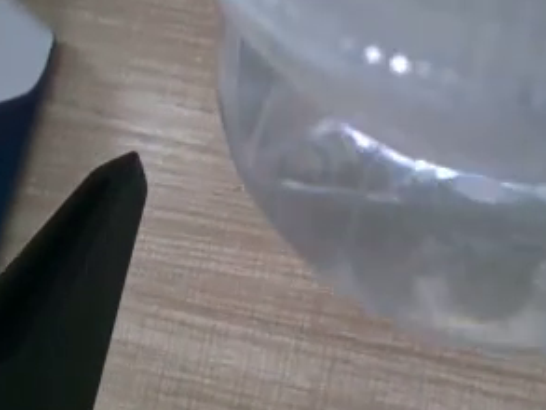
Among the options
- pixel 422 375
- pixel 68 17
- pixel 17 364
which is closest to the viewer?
pixel 17 364

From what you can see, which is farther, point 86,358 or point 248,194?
point 248,194

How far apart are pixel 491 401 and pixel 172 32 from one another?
0.555 ft

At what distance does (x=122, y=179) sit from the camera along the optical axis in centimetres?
11.0

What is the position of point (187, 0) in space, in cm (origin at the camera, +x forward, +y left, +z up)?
(23.0, 3.1, 7.6)

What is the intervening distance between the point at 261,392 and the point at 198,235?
5.6 centimetres

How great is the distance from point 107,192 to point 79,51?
14.1cm

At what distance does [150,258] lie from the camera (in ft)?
0.690

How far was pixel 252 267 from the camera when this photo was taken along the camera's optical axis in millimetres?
204

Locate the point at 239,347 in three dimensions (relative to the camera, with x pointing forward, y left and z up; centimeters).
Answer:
(20.0, 1.0, -4.6)

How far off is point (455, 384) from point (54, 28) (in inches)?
7.46

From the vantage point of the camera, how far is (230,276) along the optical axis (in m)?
0.205

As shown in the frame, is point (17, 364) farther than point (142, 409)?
No

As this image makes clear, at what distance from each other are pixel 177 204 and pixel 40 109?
0.204 feet

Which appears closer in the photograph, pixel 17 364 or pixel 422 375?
pixel 17 364

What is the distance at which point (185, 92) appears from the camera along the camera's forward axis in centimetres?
22.1

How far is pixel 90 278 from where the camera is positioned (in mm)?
97

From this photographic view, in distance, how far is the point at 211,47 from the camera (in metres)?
0.224

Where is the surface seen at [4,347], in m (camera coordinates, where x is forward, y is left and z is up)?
(0.081, 0.034, -0.018)

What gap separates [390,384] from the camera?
19.0cm

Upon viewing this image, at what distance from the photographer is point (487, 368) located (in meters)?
0.187

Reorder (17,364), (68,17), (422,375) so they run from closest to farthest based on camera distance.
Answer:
(17,364) < (422,375) < (68,17)

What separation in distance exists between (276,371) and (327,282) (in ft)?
0.108
